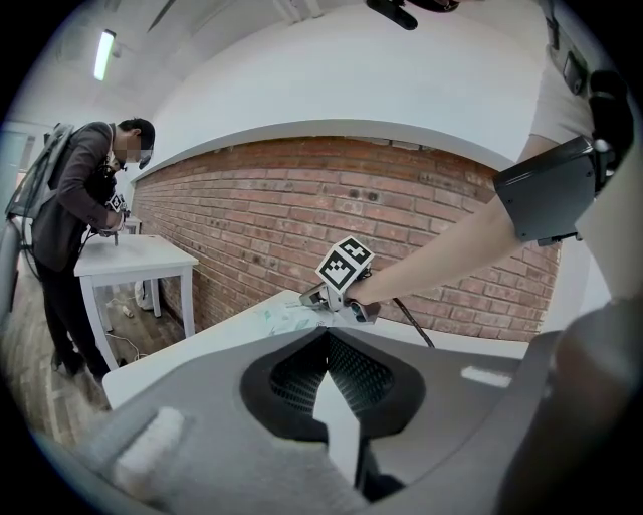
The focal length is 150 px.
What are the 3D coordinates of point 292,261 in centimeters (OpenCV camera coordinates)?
(-12.7, 2.3, 61.4)

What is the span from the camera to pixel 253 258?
67.2cm

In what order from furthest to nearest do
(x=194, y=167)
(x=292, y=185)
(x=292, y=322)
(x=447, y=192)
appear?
(x=194, y=167) → (x=292, y=185) → (x=447, y=192) → (x=292, y=322)

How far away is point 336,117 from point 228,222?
0.690 m

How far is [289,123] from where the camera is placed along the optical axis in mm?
456

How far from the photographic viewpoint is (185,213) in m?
0.856

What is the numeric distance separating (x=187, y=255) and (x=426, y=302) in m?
1.157

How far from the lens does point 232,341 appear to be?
0.257 metres

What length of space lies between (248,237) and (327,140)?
56.1 cm

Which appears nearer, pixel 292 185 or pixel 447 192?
pixel 447 192

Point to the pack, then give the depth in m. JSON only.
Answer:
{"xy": [282, 320], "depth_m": 0.293}

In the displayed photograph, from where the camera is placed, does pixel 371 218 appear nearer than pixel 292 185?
Yes

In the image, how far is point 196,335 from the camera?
0.761 ft

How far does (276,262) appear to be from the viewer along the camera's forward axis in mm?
637

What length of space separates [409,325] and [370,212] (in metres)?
0.437

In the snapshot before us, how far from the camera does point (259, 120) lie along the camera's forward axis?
1.602ft

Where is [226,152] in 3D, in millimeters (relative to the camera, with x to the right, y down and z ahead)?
(-583, -620, 715)

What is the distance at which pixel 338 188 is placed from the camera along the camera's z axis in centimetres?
54.8

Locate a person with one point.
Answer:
(80, 200)
